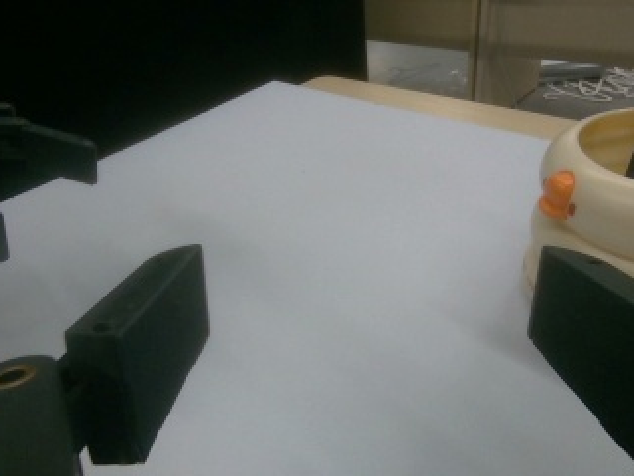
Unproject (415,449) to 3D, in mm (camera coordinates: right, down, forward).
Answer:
(45, 98, 197)

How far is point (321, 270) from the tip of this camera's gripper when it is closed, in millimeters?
190

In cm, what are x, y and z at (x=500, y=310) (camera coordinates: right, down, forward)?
(10.8, 4.3, 25.0)

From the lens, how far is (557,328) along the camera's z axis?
0.292 feet

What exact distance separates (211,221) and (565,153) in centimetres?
27.1

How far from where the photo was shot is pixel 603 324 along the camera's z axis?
77 mm

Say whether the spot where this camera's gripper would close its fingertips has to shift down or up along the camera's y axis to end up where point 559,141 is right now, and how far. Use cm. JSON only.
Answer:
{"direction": "up", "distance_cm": 5.3}

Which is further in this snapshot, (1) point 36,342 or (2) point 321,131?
(2) point 321,131

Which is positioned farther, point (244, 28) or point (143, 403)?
point (244, 28)

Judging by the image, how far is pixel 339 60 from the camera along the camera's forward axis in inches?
49.62

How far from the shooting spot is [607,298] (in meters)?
0.076

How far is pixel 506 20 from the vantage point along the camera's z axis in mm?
1359

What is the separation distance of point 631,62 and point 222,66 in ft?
3.775

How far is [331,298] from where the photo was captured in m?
0.279

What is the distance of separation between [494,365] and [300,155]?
28.5cm

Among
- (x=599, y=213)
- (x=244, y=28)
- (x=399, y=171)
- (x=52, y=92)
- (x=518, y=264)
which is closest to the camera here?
(x=599, y=213)

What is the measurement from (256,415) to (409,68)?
2273mm

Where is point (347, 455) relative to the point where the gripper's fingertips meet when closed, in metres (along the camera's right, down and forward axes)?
(0.003, 0.095, 0.088)

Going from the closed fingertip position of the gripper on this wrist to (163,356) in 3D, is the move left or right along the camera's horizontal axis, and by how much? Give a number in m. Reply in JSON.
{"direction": "left", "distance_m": 0.039}

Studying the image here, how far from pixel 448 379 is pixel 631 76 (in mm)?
2167

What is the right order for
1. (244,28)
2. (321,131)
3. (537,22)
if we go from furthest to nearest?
(537,22) → (244,28) → (321,131)

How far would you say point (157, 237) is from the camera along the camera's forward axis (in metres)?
0.362

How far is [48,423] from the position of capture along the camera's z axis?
5.2 centimetres

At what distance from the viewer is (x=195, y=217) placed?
377 mm

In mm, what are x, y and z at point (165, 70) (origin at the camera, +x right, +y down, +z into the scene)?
(-312, -345, 893)

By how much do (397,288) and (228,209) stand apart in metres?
0.175
